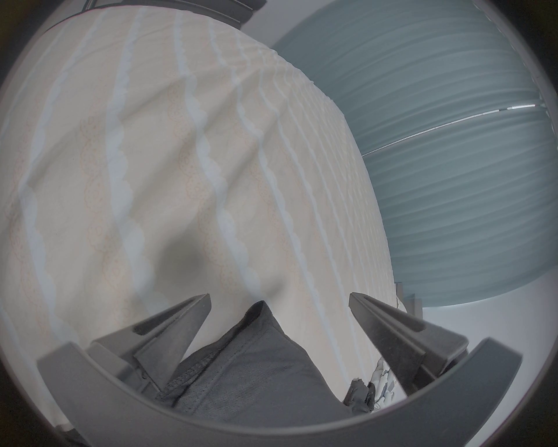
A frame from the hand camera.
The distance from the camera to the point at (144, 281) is 7.1 cm.
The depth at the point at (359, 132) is 105.9 cm.
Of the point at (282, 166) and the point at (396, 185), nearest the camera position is the point at (282, 166).
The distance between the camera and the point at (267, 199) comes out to 16.7 cm.
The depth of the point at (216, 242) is 11.5 cm.
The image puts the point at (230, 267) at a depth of 11.9 cm.
